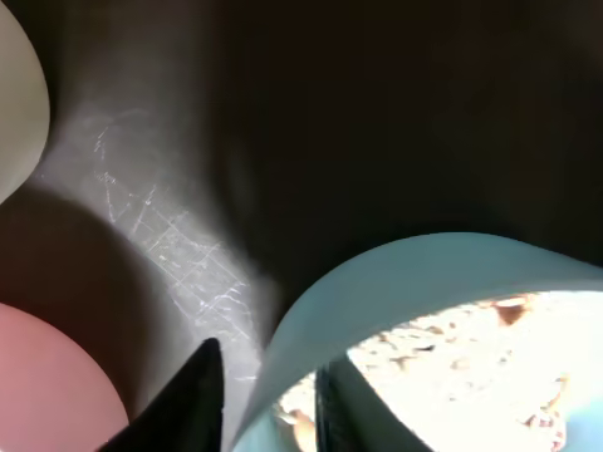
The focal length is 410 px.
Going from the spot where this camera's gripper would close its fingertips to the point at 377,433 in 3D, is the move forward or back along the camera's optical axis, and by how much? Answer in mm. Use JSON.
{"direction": "back", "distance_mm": 35}

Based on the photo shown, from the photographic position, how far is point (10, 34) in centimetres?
7.9

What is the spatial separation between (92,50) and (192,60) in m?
0.02

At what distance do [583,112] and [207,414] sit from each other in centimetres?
10.7

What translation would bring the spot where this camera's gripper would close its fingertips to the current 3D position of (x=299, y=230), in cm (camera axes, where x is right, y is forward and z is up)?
(0.8, 1.4, 3.3)

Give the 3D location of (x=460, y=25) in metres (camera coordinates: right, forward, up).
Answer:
(0.035, 0.092, 0.044)

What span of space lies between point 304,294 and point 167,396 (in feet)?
0.18

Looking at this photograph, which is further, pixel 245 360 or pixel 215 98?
pixel 245 360

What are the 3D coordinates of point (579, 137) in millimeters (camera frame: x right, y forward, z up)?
(67, 104, 21)

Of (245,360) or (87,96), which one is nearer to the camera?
(87,96)

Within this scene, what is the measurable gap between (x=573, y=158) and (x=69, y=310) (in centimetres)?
14.1

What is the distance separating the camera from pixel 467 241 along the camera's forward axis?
0.10 meters

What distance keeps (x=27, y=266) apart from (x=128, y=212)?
3.5 cm

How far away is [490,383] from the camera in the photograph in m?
0.12

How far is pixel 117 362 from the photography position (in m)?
0.12

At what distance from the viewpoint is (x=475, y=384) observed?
0.12m

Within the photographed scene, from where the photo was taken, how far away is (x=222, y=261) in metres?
0.11

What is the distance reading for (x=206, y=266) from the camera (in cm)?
11.1

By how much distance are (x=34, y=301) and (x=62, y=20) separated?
0.254 feet

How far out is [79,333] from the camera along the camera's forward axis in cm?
11.8

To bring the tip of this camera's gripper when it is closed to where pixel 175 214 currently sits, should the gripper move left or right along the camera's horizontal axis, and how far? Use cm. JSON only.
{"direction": "left", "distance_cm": 2.5}

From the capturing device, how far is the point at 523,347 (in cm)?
11.3

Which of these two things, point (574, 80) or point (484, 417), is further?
point (484, 417)

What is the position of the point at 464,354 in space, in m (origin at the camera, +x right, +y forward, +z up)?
(0.043, 0.113, -0.035)

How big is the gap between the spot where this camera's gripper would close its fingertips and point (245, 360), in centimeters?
3.2
